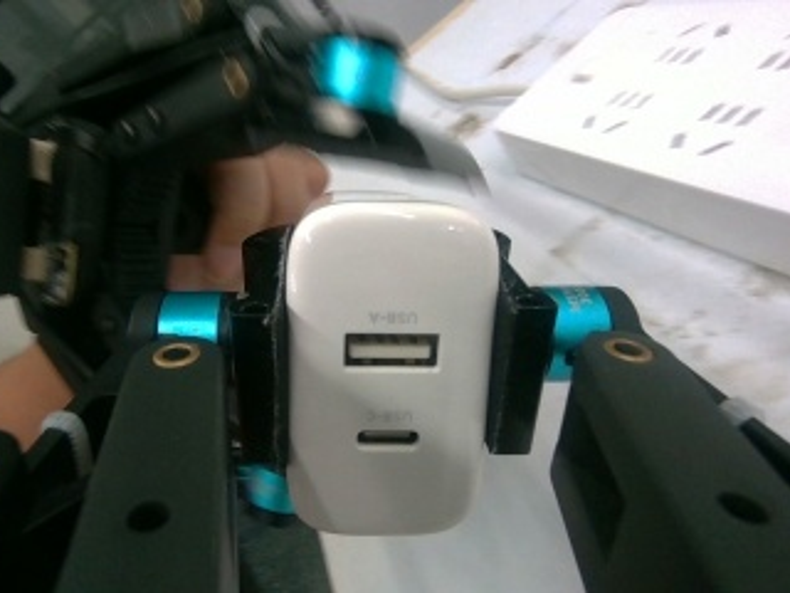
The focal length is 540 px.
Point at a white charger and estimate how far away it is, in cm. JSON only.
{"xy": [391, 273], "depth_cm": 8.7}
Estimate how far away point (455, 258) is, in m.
0.086
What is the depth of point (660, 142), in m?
0.185
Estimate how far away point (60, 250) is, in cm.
14.8
